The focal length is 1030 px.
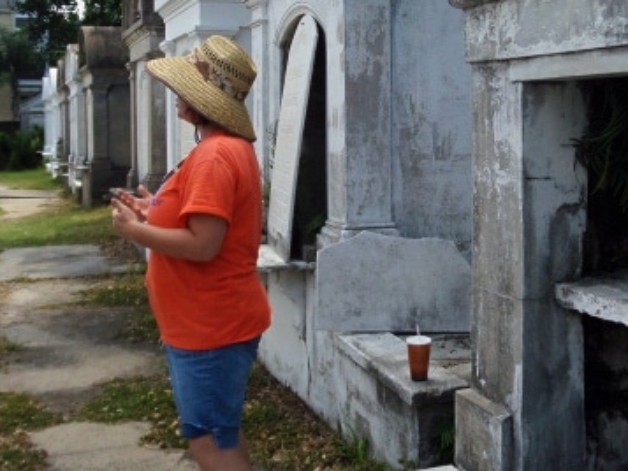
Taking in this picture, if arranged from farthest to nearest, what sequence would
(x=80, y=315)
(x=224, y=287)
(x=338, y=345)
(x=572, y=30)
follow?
(x=80, y=315) → (x=338, y=345) → (x=224, y=287) → (x=572, y=30)

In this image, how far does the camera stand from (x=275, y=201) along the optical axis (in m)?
5.68

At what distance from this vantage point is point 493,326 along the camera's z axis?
3.09 meters

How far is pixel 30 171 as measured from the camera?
102 feet

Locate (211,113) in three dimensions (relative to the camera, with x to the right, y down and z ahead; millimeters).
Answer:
(-323, -390, 3304)

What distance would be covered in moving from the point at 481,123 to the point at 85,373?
426 cm

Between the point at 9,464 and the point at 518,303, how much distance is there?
2996mm

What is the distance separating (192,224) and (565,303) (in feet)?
3.65

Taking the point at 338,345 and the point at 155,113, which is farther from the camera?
the point at 155,113

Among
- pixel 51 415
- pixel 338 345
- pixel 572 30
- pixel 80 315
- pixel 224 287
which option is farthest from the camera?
pixel 80 315

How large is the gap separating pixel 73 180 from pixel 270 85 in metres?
14.1

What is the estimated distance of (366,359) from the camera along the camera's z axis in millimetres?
4429

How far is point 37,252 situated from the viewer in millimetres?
12411

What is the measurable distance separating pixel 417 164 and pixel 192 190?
6.77 feet

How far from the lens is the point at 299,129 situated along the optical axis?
16.9ft

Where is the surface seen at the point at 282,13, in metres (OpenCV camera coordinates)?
(-0.18, -1.28, 5.89)

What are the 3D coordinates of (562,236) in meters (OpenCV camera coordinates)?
(0.72, 0.00, 2.94)

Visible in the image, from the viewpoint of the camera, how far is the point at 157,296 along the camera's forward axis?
10.6 feet

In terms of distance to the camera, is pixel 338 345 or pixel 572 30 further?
pixel 338 345

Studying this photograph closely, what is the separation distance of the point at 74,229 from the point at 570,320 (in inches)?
479

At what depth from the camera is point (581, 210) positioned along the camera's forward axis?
297cm

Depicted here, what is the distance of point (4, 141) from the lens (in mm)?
32333

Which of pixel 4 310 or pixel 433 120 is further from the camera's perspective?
pixel 4 310
